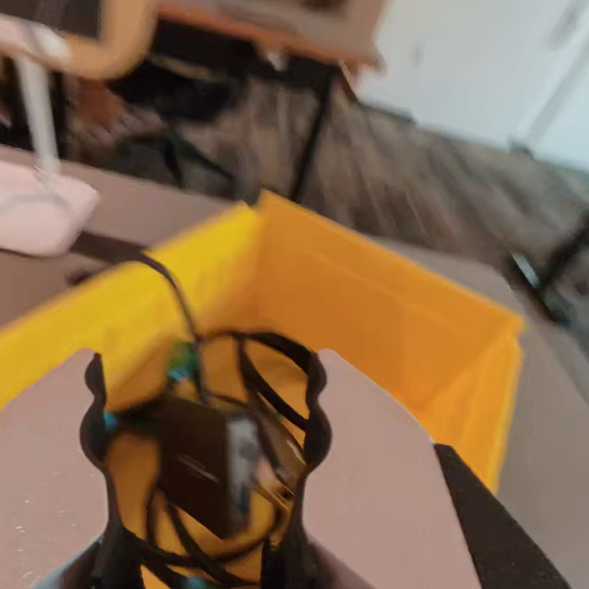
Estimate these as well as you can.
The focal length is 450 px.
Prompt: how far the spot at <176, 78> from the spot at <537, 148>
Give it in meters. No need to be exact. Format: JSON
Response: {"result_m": 4.0}

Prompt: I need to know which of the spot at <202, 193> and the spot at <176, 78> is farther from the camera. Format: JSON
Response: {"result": "spot at <202, 193>"}

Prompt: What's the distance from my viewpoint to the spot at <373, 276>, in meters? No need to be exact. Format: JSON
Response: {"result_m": 0.4}

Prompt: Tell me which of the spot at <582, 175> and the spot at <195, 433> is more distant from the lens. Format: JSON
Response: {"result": "spot at <582, 175>"}

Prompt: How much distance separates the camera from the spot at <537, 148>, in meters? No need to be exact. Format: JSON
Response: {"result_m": 4.9}

